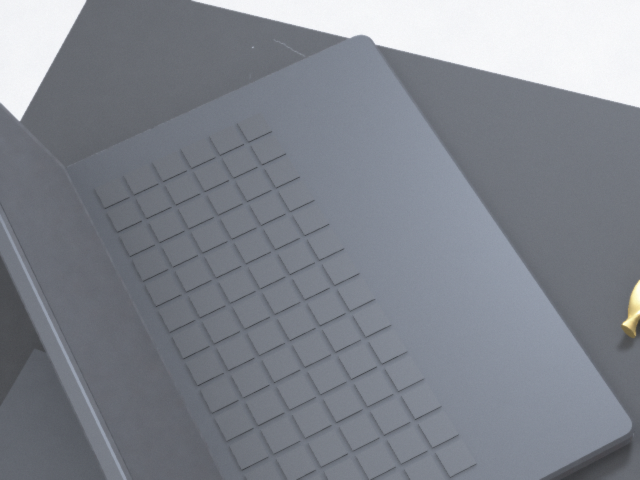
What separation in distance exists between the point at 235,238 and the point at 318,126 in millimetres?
91

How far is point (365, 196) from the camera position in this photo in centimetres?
91.5

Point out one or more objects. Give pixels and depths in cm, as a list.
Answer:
- laptop [296,295]: 88.5 cm

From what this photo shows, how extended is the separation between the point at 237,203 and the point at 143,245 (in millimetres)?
60

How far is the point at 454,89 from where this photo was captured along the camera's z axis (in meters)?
0.968

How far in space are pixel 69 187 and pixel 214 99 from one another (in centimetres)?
11.8

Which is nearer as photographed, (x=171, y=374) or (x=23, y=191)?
(x=23, y=191)

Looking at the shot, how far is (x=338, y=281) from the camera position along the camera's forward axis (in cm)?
88.6

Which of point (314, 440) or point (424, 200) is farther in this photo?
point (424, 200)

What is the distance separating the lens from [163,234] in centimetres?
91.2

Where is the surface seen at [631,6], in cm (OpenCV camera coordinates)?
(38.4, -28.8, 192.1)

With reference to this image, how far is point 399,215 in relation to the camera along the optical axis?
907 mm

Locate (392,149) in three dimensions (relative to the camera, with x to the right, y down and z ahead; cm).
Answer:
(4.3, -5.4, 93.1)

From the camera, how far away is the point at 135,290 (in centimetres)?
89.5

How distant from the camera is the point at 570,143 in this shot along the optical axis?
94.1 centimetres

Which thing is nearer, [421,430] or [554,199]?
[421,430]

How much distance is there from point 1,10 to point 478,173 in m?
1.204

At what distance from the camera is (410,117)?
3.091ft
